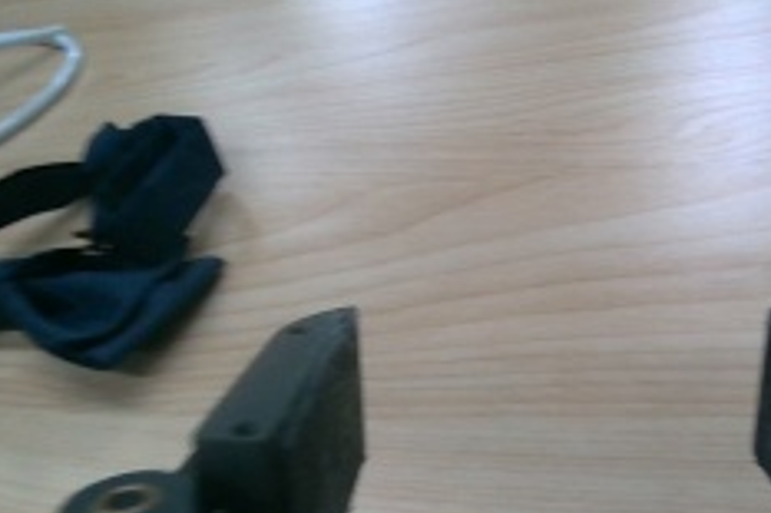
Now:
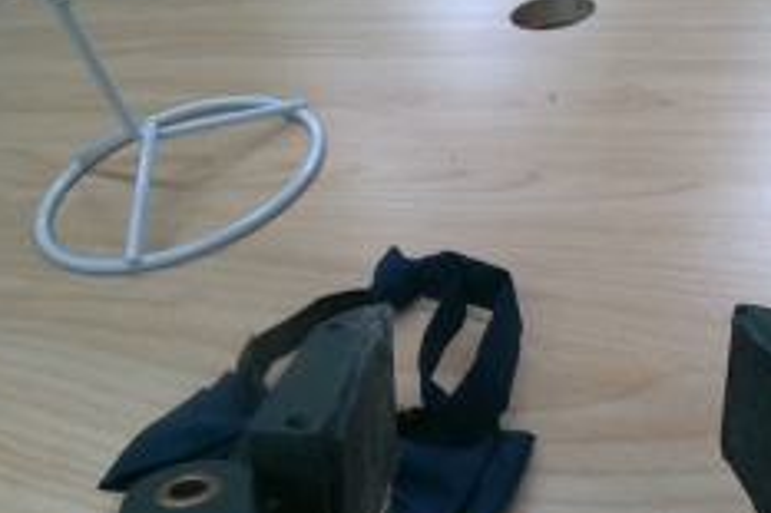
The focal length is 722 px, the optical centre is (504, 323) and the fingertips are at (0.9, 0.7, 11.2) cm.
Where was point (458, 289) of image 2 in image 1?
[157, 142]
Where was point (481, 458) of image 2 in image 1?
[155, 277]
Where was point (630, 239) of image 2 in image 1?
[352, 94]
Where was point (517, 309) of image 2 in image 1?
[214, 151]
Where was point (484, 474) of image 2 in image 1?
[156, 290]
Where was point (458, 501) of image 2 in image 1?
[122, 312]
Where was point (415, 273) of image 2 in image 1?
[126, 139]
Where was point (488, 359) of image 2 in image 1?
[162, 188]
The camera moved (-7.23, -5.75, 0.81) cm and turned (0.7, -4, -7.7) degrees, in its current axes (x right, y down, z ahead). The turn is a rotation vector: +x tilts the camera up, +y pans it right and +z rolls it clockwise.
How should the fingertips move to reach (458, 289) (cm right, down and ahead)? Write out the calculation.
In image 1: (157, 142)
Lens distortion: small
Without the rotation = (157, 142) rotated by (-0.7, 4, 7.7) degrees = (244, 116)
Shift in x = 244 − 458 = -214 px
Pixels from centre = 244 − 504 = -260 px
Depth = (focal length × move right − pixels from centre × move ahead) ÷ shift = (722 × (-7.23) − (-260) × 0.81) ÷ (-214) = (-5220.06 − (-210.6)) ÷ (-214) = -5009.46 ÷ (-214) = 23.4 cm
Right of the camera = (x − centre x) × depth ÷ focal length = (458 − 504) × 23.4 ÷ 722 = -1.5 cm
Down from the camera = (y − centre y) × depth ÷ focal length = (289 − 323) × 23.4 ÷ 722 = -1.1 cm
From the fingertips = (right, down, depth) − fingertips = (-1.5, -1.1, 23.4) − (0.9, 0.7, 11.2) = (-2.4, -1.8, 12.2) cm
Between the fingers? no
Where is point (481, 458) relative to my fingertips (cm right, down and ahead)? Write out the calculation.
In image 1: (155, 277)
Lens distortion: small
Without the rotation = (155, 277) rotated by (-0.7, 4, 7.7) degrees = (224, 245)
Shift in x = 224 − 481 = -257 px
Pixels from centre = 224 − 504 = -280 px
Depth = (focal length × move right − pixels from centre × move ahead) ÷ shift = (722 × (-7.23) − (-280) × 0.81) ÷ (-257) = (-5220.06 − (-226.8)) ÷ (-257) = -4993.26 ÷ (-257) = 19.4 cm
Right of the camera = (x − centre x) × depth ÷ focal length = (481 − 504) × 19.4 ÷ 722 = -0.6 cm
Down from the camera = (y − centre y) × depth ÷ focal length = (458 − 323) × 19.4 ÷ 722 = 3.6 cm
From the fingertips = (right, down, depth) − fingertips = (-0.6, 3.6, 19.4) − (0.9, 0.7, 11.2) = (-1.5, 2.9, 8.2) cm
Between the fingers? no
